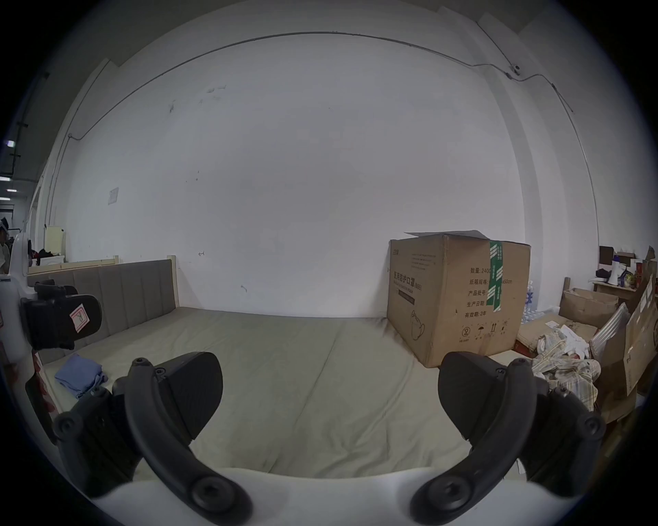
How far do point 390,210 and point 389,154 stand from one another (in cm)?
38.9

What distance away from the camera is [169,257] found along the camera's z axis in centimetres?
113.5

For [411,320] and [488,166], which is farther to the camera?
[488,166]

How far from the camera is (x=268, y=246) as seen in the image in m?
1.180

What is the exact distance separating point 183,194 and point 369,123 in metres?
1.455

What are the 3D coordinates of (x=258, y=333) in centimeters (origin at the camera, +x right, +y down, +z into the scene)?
(-35.3, 35.3, 89.7)

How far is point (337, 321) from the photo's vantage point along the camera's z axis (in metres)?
1.140

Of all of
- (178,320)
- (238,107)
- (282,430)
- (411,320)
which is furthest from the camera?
(238,107)

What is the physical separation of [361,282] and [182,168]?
160.2cm

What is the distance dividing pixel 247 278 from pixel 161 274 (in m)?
0.633

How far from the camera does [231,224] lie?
1.164m

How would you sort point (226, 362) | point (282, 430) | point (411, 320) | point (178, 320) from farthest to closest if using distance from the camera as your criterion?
point (178, 320), point (411, 320), point (226, 362), point (282, 430)

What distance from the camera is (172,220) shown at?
3.764 feet

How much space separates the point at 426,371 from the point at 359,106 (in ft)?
5.324

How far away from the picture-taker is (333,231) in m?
1.179

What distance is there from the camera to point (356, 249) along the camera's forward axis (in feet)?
3.900

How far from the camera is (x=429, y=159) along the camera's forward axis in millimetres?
1130

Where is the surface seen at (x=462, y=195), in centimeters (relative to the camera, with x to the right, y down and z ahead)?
(97.2, -49.8, 114.6)

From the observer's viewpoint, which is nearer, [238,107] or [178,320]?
[178,320]

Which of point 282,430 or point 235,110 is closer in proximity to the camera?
point 282,430

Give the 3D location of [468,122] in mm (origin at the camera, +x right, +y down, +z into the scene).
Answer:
(1194, -1206, 1081)

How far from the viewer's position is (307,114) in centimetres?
111.1

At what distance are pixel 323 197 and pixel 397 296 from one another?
0.736m
